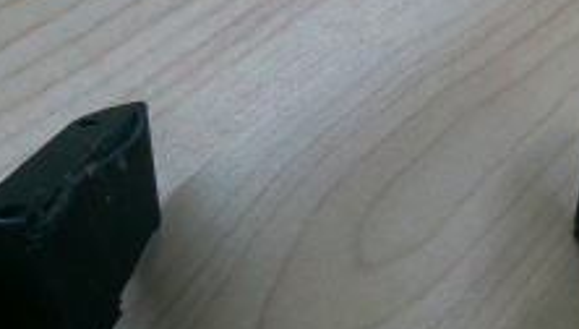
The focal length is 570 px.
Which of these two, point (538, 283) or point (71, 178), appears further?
point (538, 283)

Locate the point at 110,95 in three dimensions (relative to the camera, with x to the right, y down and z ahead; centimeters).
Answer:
(-3.5, -1.4, 11.5)

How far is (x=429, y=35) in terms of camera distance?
11.7 cm

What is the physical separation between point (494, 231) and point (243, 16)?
0.067 m

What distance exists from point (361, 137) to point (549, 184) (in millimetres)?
36

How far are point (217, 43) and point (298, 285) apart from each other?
5.3cm

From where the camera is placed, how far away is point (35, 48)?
0.396 ft

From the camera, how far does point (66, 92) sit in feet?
0.381

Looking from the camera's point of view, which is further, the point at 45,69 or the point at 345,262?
the point at 45,69

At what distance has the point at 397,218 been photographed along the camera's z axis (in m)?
0.101

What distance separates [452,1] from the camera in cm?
12.0

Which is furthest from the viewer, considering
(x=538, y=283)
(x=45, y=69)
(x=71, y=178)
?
(x=45, y=69)

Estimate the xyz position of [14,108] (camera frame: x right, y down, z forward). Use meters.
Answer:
(-0.054, -0.011, 0.115)

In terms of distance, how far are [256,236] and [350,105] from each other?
3.2 centimetres

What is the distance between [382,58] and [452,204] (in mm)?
34

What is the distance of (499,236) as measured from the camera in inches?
3.88

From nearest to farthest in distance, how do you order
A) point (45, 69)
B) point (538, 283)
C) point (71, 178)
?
1. point (71, 178)
2. point (538, 283)
3. point (45, 69)

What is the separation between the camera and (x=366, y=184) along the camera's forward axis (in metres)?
0.104

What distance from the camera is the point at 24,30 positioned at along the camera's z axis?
0.403 ft

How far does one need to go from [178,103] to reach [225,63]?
1.3 cm

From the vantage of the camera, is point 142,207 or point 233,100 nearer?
point 142,207

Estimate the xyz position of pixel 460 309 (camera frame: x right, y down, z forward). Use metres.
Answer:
(0.029, 0.024, 0.094)

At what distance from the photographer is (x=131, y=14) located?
123 mm
